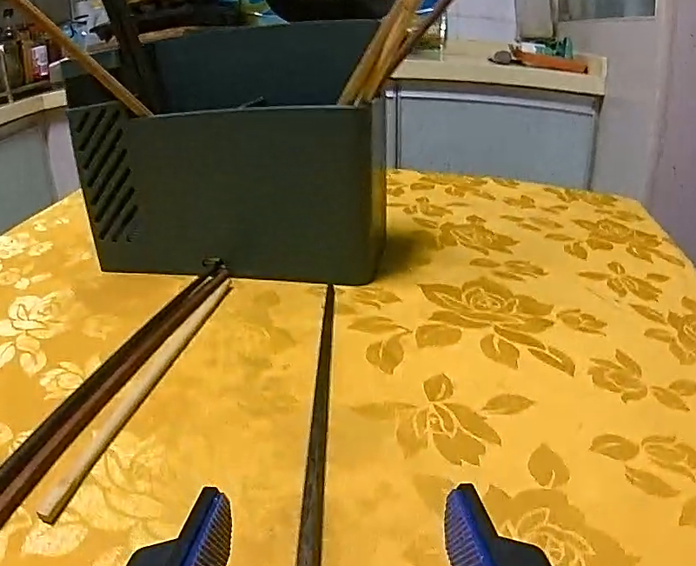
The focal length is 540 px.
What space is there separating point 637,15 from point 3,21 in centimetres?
153.7

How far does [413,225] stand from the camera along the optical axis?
0.436 meters

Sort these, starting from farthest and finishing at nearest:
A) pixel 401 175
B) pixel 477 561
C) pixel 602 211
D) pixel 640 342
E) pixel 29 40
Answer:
pixel 29 40
pixel 401 175
pixel 602 211
pixel 640 342
pixel 477 561

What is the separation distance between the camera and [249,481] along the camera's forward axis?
0.194 m

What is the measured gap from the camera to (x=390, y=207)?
0.476 m

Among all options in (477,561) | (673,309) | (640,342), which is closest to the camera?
(477,561)

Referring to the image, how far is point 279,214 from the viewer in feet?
1.077

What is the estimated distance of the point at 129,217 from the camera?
35.4 cm

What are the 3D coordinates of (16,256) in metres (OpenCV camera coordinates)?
(-0.302, -0.035, 0.424)

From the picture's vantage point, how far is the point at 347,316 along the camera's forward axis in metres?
0.306

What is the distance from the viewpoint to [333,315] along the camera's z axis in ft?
1.000

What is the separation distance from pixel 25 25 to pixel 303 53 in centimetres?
145.8

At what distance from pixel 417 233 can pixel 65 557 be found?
33.5 centimetres

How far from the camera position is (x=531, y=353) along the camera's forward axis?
0.270 meters

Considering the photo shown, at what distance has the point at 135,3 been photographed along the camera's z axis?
3.723ft

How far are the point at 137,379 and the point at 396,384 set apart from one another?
0.129 meters

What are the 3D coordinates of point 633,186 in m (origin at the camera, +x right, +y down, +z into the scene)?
(0.453, -0.170, 0.766)

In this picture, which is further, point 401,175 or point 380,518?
point 401,175

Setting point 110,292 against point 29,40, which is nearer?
point 110,292

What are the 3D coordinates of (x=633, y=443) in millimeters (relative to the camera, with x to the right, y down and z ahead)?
(128, 67, 206)

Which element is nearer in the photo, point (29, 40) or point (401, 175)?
point (401, 175)

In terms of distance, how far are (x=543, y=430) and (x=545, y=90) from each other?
2.871ft

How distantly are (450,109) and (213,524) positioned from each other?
973 millimetres
